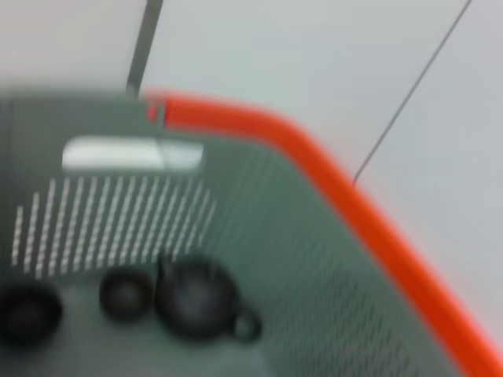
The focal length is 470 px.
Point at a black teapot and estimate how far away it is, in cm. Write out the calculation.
Pixel: (198, 301)
Endpoints: (207, 338), (210, 259)
Apparent size = sqrt((210 - 207)^2 + (338 - 259)^2) = 79 px
Physical size ≈ 7.0 cm
Depth = focal length * physical size / apparent size = 470 * 7.0 / 79 = 41.6 cm
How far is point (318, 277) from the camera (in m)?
0.393
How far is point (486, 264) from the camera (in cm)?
30.5
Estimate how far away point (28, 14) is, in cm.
55.2
